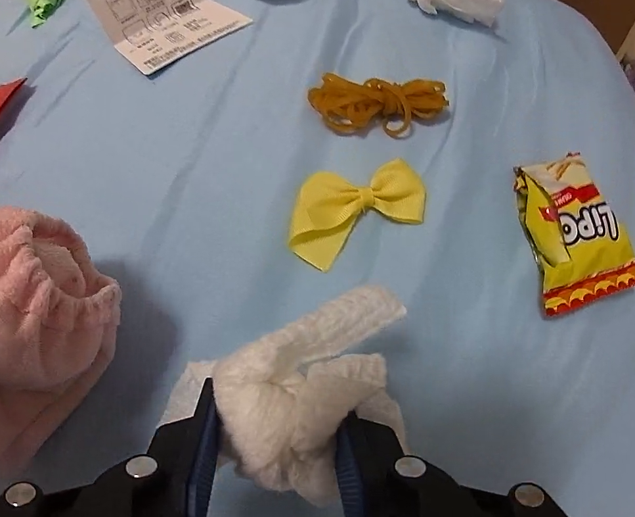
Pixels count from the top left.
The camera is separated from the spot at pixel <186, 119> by 21 centimeters.
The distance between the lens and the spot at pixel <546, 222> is 17 centimeters.
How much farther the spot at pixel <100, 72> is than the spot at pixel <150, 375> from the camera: 8 centimeters.
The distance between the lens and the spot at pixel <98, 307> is 12 centimeters.
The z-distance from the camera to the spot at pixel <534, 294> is 17 centimeters.
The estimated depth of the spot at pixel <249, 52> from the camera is 24 centimeters.
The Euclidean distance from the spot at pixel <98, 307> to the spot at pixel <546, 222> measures 19 centimeters.
